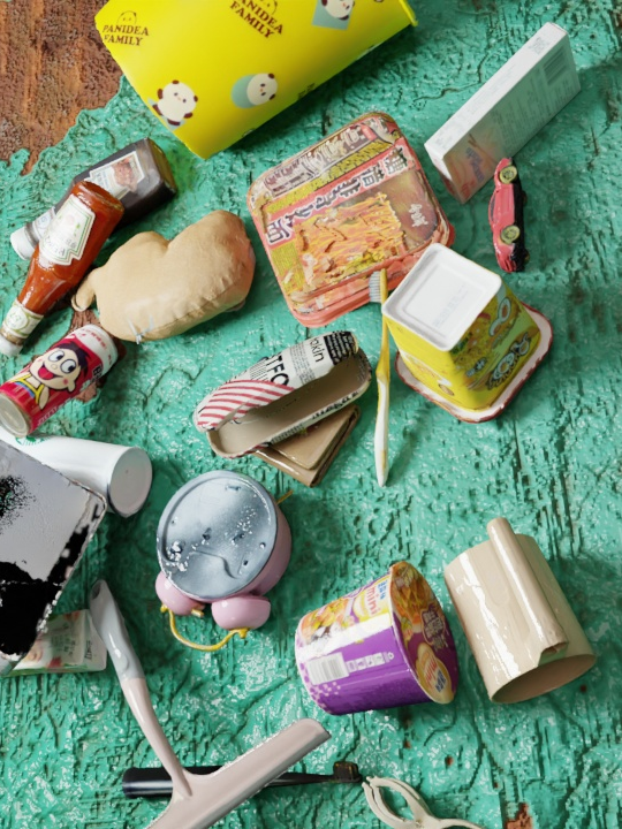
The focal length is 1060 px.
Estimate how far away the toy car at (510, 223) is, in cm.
95.1
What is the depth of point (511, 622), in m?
0.74
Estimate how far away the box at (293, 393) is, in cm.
94.9
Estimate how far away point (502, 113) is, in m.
0.95
